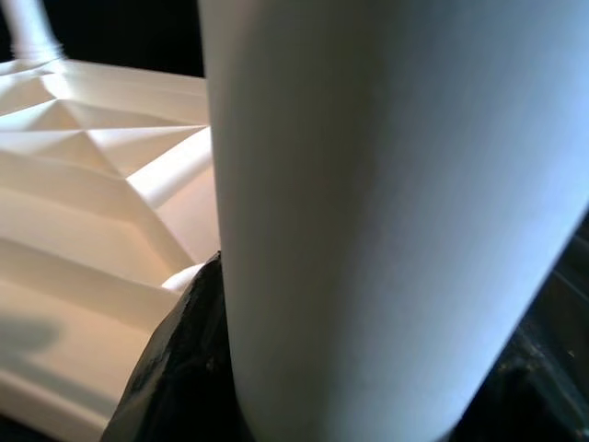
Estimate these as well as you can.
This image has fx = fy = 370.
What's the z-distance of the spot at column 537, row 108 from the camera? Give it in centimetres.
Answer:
4.3 cm
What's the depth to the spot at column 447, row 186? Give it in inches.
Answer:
1.8 in
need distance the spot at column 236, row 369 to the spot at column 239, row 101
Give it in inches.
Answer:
1.6 in
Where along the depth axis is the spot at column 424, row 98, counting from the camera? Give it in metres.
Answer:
0.042 m
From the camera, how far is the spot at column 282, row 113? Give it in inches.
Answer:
1.8 in
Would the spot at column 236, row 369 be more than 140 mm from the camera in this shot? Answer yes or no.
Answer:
no
